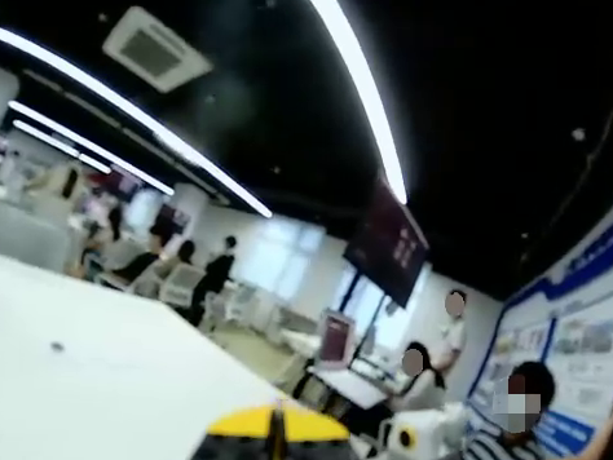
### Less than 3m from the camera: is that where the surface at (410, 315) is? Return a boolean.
false

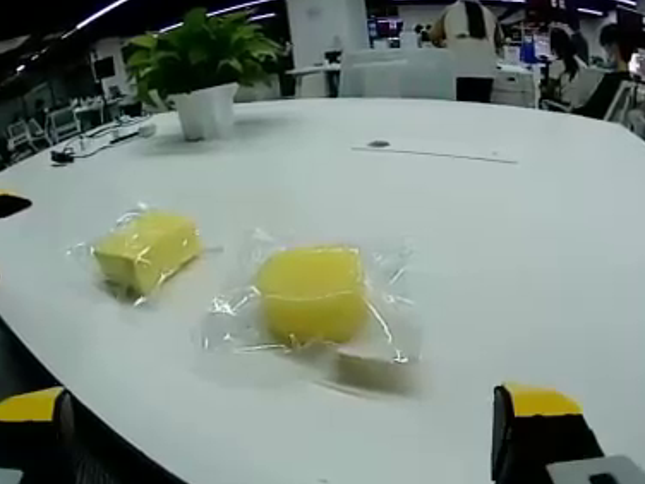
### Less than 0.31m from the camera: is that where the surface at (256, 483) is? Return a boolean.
true

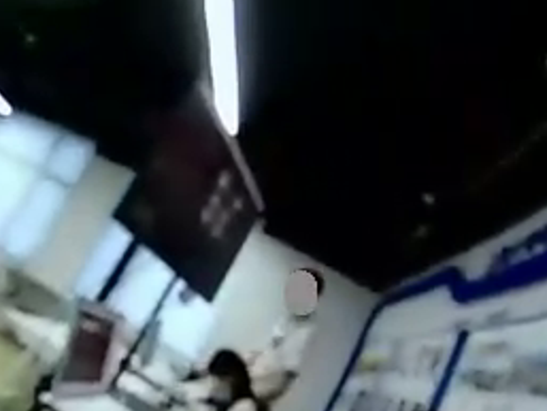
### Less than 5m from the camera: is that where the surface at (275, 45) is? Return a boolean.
true

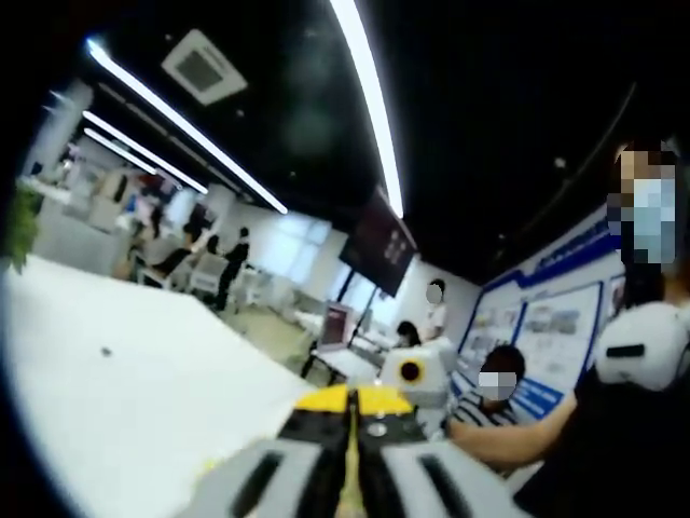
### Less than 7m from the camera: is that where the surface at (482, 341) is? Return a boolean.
true

